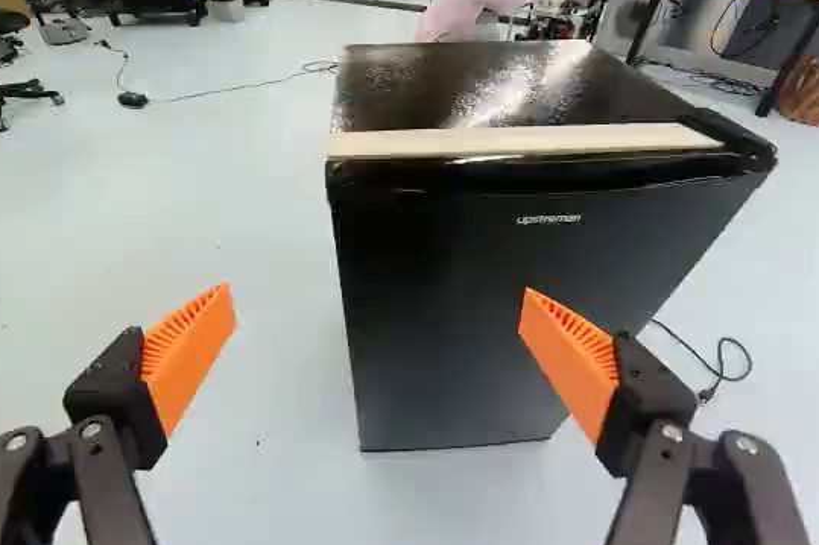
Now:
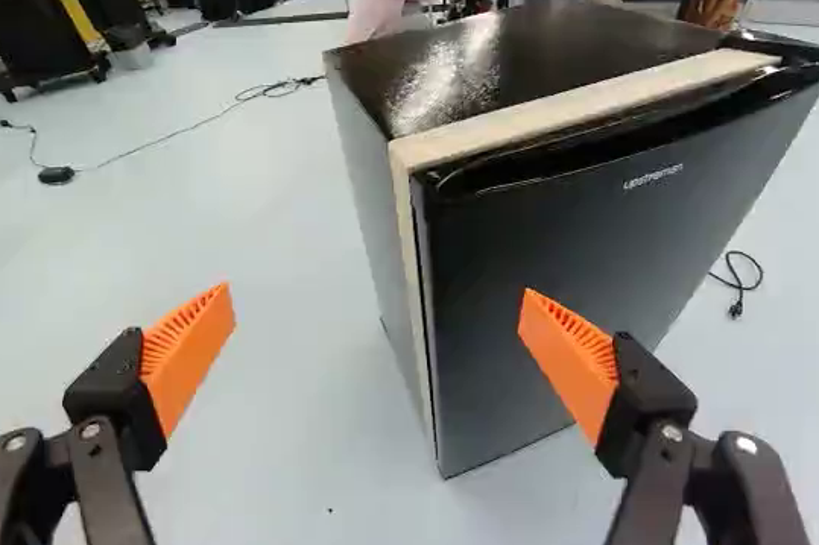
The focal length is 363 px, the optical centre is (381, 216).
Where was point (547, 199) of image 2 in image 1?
[445, 212]
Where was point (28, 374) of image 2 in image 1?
[61, 258]
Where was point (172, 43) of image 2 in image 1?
[265, 3]
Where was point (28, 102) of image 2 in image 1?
[128, 29]
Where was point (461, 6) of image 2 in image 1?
[542, 26]
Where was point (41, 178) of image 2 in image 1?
[120, 99]
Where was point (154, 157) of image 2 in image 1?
[217, 104]
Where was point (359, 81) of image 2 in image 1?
[352, 78]
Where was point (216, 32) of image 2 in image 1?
[307, 2]
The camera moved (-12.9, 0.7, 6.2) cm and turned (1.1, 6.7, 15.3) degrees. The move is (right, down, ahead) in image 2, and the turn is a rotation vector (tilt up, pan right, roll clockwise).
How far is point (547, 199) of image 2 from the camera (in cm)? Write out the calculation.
Match in image 1: (445, 212)
Lens distortion: small
With the camera's turn undone = (445, 212) rotated by (-1.1, -6.7, -15.3) degrees = (400, 208)
Disparity in x = 400 - 547 = -147 px
Pixels from centre = 400 - 381 = 19 px
Depth = (focal length × move right - pixels from centre × move ahead) / disparity = (363 × (-12.9) - 19 × 6.2) / (-147) = (-4682.7 - 117.8) / (-147) = -4800.5 / (-147) = 32.7 cm
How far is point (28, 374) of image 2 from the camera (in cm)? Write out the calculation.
Match in image 1: (61, 258)
Lens distortion: too large to triangulate
Estimated depth ≈ 109.4 cm
